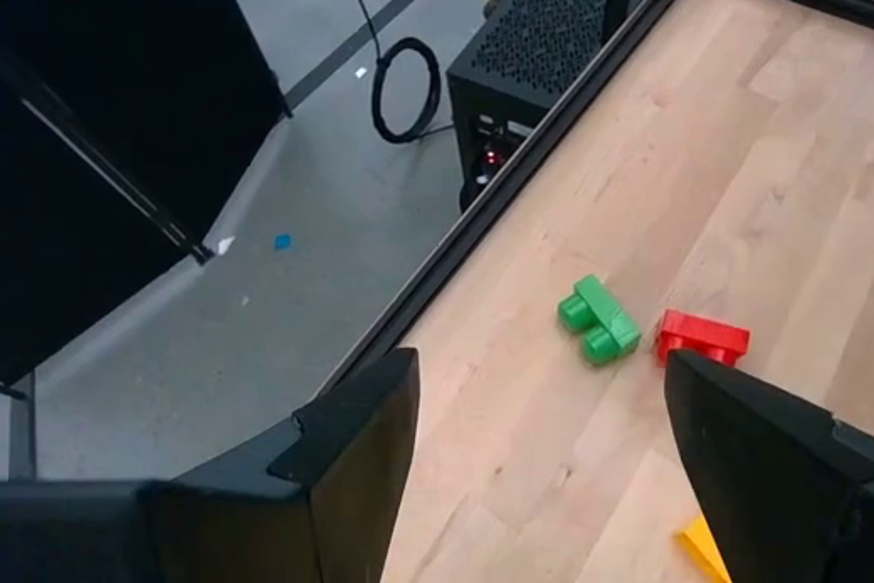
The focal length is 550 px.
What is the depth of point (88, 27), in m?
1.018
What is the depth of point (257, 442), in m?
0.069
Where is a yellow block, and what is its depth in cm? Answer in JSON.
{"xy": [696, 548], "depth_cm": 35.7}
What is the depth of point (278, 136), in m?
1.633
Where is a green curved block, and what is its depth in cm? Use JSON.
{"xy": [595, 316], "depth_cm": 42.3}
